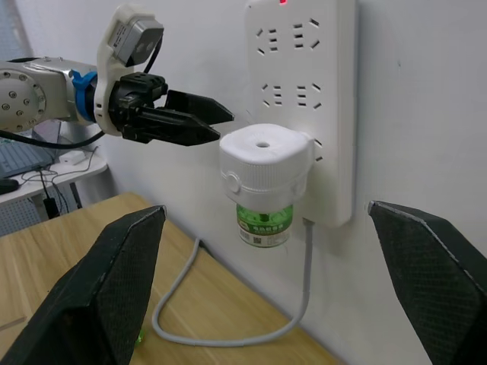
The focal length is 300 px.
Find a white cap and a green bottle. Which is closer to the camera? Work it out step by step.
White cap: at (266, 159), depth ≈ 18.9 cm
Green bottle: at (261, 230), depth ≈ 22.3 cm
Compare the depths: 18.9 < 22.3
Answer: white cap
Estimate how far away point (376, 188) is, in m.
0.24
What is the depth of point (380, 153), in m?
0.23
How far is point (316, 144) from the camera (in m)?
0.23
